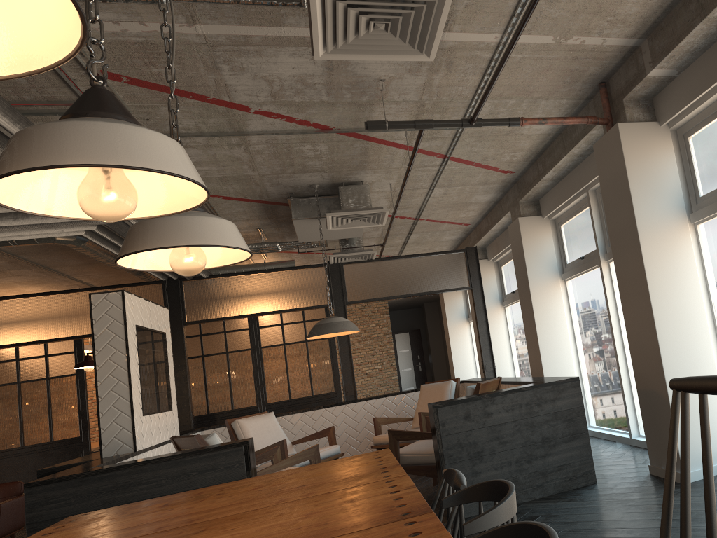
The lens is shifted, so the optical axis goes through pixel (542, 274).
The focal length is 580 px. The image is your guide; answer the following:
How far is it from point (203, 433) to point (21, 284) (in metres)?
3.88

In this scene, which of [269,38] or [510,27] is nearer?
[269,38]

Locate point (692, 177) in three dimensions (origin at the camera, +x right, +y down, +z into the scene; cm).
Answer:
(115, -75, 452)

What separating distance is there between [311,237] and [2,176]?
6342mm

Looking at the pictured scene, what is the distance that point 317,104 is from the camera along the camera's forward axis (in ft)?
13.9

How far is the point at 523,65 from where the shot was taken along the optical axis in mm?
4167

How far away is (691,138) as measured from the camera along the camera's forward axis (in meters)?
4.50

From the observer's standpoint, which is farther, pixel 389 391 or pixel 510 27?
pixel 389 391

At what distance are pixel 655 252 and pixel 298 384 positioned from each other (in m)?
6.54

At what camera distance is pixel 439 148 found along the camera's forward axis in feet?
18.1

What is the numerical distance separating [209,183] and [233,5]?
113 inches

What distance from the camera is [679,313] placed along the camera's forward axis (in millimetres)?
4304

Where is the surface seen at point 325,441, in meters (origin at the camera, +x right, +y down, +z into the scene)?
(-2.63, 2.02, 7.07)

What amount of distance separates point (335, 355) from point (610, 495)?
607 cm

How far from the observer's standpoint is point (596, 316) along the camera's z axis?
642 centimetres

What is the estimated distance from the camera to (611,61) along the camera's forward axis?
4.34 meters

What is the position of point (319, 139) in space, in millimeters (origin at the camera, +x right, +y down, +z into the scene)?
(-1861, -1128, 4838)

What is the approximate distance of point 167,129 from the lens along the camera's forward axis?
167 inches

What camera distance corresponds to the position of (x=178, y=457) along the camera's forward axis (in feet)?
12.0

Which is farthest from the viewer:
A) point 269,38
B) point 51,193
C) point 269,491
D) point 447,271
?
point 447,271

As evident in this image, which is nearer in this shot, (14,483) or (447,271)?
(14,483)

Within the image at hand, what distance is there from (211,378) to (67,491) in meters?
5.31

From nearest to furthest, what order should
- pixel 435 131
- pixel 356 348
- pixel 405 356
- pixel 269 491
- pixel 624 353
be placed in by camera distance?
1. pixel 269 491
2. pixel 435 131
3. pixel 624 353
4. pixel 356 348
5. pixel 405 356
